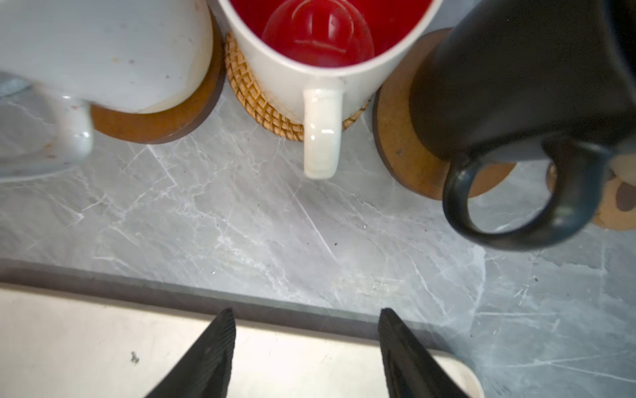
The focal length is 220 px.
(1) Along the gripper's axis, how far is the black mug ahead of the jaws? I need it in metres.
Solution: 0.02 metres or so.
(2) Give the horizontal offset in the image from the fingertips to the coaster @ <246, 87>. I need it in metres.
Solution: From here, 0.05 metres to the left.
(3) Is the gripper going to be short of the coaster @ <246, 87> even after moving 0.2 metres in the direction it points? True or false?
Solution: False
(4) Up or down, going by the wrist camera, to point the end effector at the black mug?
Solution: Go up to aim at the black mug.
(5) In the gripper's frame, what's the up/down move from the current aim to the coaster @ <246, 87>? I need it in metres.
Solution: About 0.08 metres up.
(6) The black mug, left or right of the fingertips, and how much? I need it in metres.
Solution: About 0.07 metres to the right, I think.
